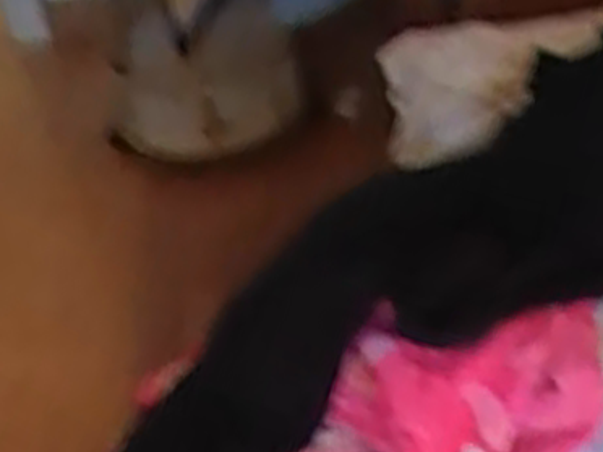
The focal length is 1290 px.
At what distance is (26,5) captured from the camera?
2489mm

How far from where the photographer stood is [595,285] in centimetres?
105.7

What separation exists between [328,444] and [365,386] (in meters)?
0.06

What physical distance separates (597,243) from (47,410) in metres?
1.04

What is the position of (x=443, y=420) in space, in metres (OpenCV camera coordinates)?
(0.105, 0.144, 0.945)

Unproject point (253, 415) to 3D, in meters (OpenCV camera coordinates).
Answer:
(-0.040, 0.160, 1.092)

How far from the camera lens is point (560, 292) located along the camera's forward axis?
3.456 feet

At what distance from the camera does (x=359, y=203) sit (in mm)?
1155

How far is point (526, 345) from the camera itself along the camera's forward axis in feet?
3.06

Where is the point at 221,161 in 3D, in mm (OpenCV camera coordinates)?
(-123, -100, 2026)

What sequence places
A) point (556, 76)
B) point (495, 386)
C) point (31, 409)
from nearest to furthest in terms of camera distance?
point (495, 386) → point (556, 76) → point (31, 409)

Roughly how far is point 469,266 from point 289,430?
0.20m

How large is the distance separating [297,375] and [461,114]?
28.0cm

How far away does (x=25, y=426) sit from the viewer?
6.226 feet

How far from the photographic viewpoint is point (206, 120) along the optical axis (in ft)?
6.46

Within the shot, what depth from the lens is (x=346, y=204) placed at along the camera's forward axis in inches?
45.64

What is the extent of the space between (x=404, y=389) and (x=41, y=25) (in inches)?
64.66

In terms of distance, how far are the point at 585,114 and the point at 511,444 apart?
11.19 inches

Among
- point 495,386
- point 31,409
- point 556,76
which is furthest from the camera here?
point 31,409

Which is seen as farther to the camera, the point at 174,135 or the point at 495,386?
the point at 174,135

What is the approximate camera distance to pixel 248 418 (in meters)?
1.09

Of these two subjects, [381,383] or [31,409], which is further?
[31,409]
